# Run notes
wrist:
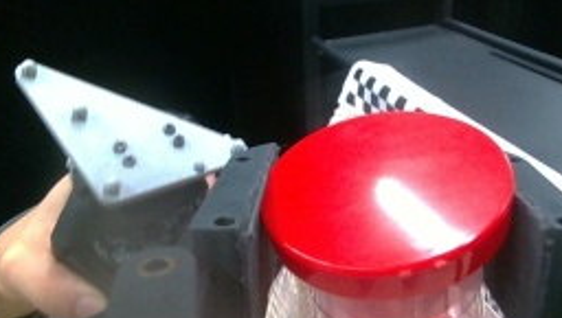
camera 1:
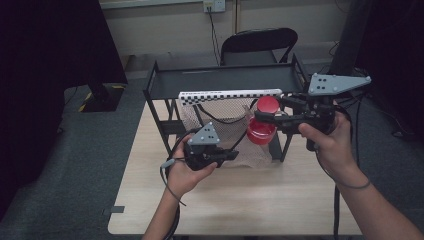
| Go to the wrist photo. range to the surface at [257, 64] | 136.3 centimeters |
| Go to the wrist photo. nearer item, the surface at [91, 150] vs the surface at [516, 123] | the surface at [91, 150] |
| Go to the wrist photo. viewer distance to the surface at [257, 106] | 142.9 centimeters |
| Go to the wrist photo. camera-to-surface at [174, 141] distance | 20.6 centimeters |
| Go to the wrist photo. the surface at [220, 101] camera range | 139.3 centimeters |
